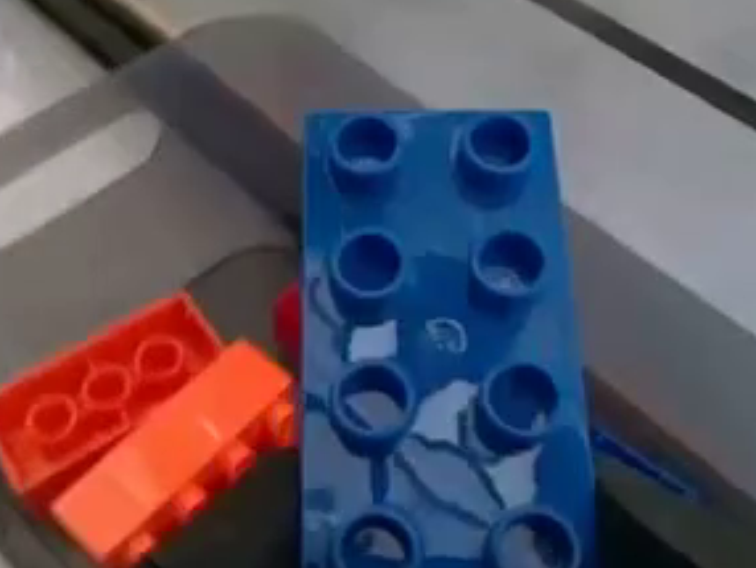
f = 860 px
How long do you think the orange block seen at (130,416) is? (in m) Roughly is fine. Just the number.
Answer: 0.06
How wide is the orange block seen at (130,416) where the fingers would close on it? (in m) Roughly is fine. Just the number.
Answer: 0.03
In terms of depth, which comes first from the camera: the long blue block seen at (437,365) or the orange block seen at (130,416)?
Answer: long blue block
